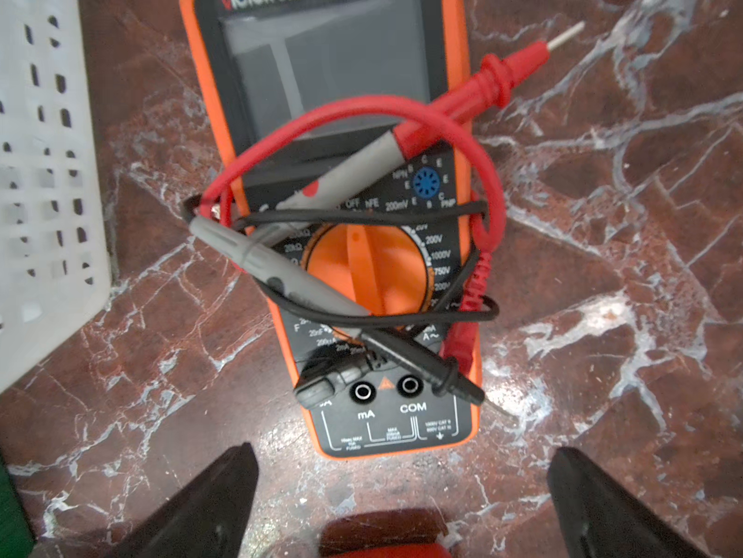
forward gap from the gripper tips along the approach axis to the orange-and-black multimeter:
1.8 inches
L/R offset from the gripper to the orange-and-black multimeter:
1.3 inches left
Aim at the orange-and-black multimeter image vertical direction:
up
